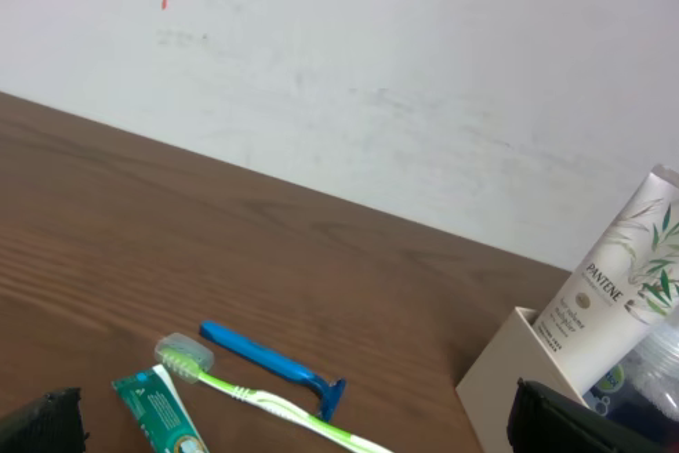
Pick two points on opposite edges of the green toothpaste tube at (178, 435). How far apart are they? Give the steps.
True size ~ 2.4 cm
Edges: (154, 449), (194, 428)
Size in pixels = sqrt((194 - 154)**2 + (449 - 428)**2) = 45 px
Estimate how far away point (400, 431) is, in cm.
31.7
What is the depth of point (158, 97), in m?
0.577
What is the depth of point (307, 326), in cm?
38.2
